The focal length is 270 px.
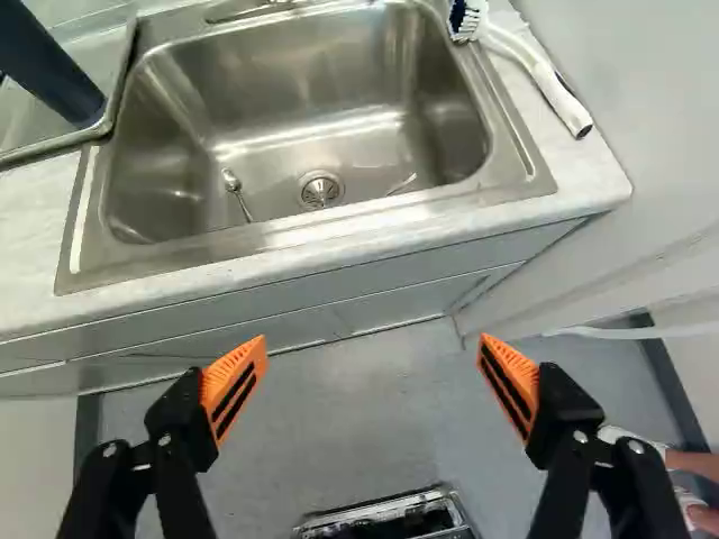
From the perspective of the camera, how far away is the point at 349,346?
45.39 inches

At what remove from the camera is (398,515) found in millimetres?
901

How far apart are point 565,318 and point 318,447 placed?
0.97m

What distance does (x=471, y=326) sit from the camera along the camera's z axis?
3.225ft

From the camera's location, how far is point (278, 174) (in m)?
0.61

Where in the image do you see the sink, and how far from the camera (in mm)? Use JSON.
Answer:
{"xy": [319, 67], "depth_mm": 545}

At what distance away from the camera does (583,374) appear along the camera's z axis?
1.09 m

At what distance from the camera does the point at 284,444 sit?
3.424 ft

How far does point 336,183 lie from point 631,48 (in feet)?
1.59

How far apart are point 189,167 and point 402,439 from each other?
1.09 metres

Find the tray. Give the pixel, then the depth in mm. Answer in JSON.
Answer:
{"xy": [97, 51], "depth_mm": 466}

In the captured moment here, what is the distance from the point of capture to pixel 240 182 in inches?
23.65

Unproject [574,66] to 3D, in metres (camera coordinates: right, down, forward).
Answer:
(0.286, -0.297, 0.365)

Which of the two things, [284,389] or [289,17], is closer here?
[289,17]

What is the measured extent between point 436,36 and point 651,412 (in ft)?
4.91

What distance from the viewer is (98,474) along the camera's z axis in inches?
3.55

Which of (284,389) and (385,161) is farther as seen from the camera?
(284,389)

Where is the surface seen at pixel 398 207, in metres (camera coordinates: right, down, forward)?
(0.035, -0.089, 0.333)

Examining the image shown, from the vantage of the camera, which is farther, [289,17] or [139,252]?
[289,17]

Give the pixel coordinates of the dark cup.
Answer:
(46,65)
